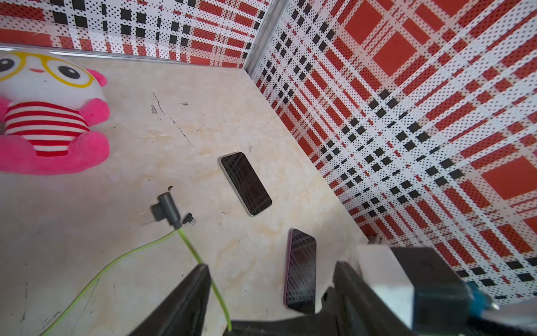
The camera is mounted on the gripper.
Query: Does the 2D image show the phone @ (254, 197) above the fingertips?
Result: Yes.
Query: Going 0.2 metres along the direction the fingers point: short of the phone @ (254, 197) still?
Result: Yes.
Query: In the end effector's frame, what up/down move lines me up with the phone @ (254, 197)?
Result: Down by 0.168 metres.
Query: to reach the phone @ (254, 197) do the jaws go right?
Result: No.
